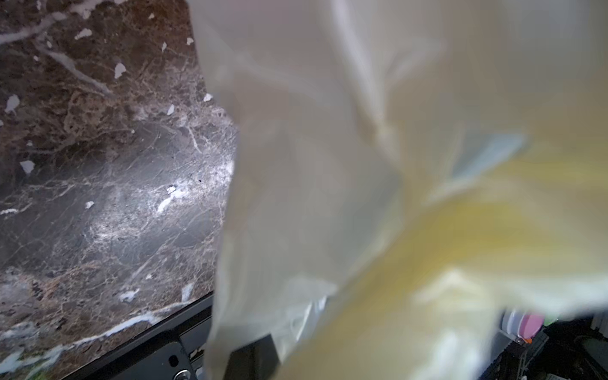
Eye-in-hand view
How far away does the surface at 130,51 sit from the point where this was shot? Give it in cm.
14.7 centimetres

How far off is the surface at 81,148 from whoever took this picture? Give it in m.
0.144 metres

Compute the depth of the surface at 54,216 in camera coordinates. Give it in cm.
14.4 centimetres

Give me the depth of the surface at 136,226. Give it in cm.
17.3 centimetres

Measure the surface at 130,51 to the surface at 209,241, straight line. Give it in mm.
129 millimetres

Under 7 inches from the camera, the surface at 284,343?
yes

